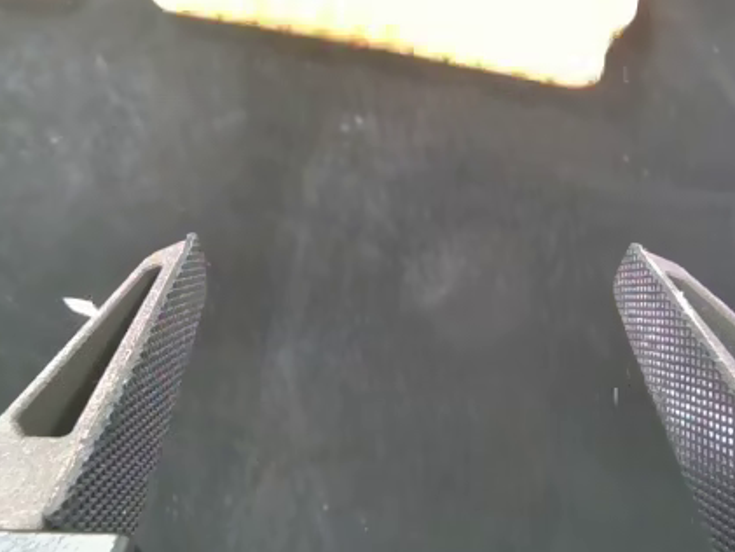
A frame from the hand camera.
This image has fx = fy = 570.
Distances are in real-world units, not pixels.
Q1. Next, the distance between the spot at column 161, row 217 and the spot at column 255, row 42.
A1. Straight line: 17.6 centimeters.

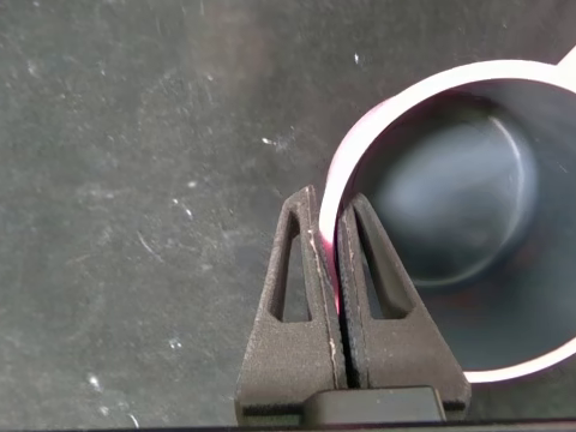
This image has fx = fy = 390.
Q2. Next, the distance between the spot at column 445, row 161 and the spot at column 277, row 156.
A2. Straight line: 6.2 centimeters.

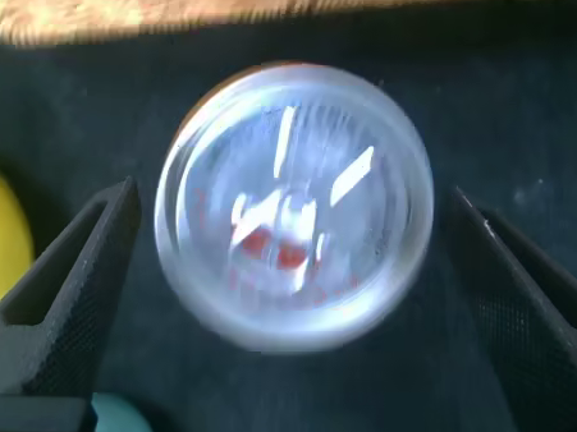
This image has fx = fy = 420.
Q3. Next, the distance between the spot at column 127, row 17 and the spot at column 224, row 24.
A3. Straight line: 3.6 centimeters.

